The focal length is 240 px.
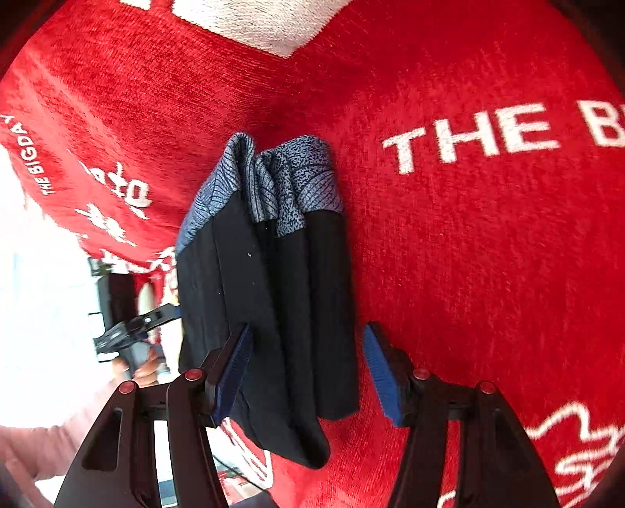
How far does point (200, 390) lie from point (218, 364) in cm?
1.6

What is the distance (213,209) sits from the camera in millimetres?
145

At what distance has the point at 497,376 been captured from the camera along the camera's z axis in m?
0.075

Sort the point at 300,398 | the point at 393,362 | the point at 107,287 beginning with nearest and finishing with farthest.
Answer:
1. the point at 393,362
2. the point at 300,398
3. the point at 107,287

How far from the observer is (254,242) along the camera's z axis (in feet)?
0.400

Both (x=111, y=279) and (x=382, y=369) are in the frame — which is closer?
(x=382, y=369)

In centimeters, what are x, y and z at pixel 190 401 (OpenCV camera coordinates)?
(-3.7, 4.3, 6.1)

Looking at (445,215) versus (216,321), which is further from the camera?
(216,321)

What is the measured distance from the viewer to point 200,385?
0.072m

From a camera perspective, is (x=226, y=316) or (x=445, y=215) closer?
(x=445, y=215)

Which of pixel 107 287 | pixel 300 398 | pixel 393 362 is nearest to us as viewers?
pixel 393 362

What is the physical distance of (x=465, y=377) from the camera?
0.088 m

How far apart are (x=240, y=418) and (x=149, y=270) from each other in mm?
1039

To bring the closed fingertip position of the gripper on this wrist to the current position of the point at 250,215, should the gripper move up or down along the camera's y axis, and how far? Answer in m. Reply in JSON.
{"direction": "up", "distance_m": 0.064}

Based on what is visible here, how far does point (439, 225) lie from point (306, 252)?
0.068 m

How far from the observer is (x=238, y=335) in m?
0.109

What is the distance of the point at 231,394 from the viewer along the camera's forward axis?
0.268ft

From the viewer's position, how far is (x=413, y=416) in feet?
0.202

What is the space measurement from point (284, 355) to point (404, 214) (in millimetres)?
97

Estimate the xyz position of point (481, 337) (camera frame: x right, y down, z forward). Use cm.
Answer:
(7.9, 3.3, 8.4)

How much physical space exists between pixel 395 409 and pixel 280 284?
3.26 inches

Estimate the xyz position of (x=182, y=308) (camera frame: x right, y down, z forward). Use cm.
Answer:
(-13.8, 4.7, 23.8)

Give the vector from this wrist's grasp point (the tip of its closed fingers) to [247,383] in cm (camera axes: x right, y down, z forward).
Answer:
(-3.8, 3.6, 0.2)

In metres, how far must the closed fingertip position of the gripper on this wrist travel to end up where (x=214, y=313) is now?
0.072

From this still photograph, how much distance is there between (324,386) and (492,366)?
8.9 cm

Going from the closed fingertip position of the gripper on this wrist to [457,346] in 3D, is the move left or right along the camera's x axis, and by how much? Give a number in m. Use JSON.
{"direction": "right", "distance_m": 0.070}

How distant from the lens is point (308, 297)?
120 millimetres
